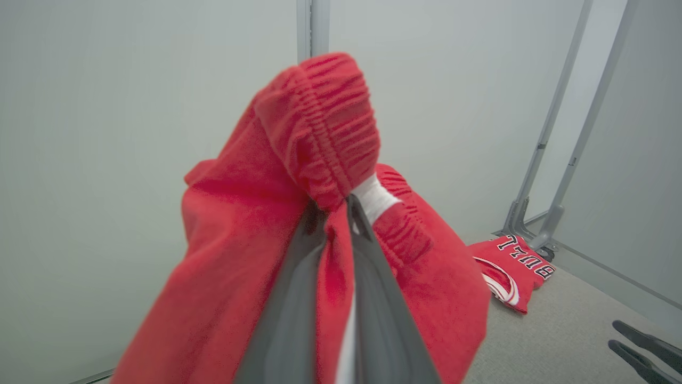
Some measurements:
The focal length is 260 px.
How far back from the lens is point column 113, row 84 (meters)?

0.425 meters

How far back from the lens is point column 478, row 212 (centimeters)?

112.4 centimeters

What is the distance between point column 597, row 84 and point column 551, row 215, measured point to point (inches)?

21.7 inches

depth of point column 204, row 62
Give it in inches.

18.8 inches

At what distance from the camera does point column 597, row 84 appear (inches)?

37.6 inches

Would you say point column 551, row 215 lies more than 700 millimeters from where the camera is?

yes

